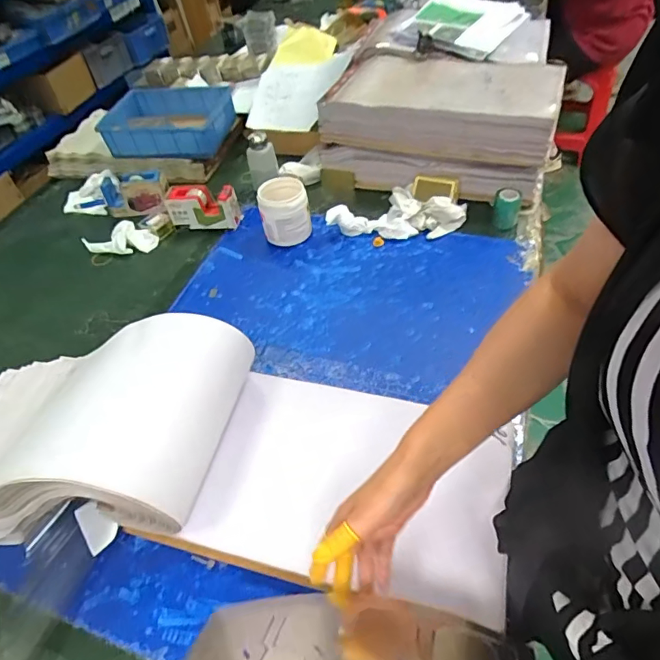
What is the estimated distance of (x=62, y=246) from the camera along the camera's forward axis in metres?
1.020

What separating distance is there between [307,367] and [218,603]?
34.9cm

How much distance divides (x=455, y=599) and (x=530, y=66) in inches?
41.60

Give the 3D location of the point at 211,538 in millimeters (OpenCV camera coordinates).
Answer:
(-140, 246, 564)

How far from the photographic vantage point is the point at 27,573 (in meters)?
0.582

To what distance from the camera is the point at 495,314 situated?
0.798 m

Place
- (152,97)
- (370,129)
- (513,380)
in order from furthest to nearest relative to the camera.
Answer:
(152,97), (370,129), (513,380)

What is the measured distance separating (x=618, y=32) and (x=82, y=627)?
2.622m

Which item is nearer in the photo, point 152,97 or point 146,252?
point 146,252

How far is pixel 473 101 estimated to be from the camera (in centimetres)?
93.1

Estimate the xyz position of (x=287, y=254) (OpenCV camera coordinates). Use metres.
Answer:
(-0.085, -0.151, 0.958)

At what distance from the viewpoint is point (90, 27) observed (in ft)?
6.626

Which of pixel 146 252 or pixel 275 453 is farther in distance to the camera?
pixel 146 252

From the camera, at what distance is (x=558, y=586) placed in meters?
0.374

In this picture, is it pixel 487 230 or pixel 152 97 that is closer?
pixel 487 230

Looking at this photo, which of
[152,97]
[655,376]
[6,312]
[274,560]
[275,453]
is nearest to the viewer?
[655,376]

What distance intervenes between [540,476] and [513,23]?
1192 millimetres

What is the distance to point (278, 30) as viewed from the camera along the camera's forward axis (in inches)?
60.31

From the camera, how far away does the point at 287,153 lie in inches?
47.27

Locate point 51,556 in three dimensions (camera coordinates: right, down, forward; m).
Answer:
(-0.346, 0.280, 0.592)

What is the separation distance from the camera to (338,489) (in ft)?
2.004

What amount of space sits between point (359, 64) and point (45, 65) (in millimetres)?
1689

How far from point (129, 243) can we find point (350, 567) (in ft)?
2.572
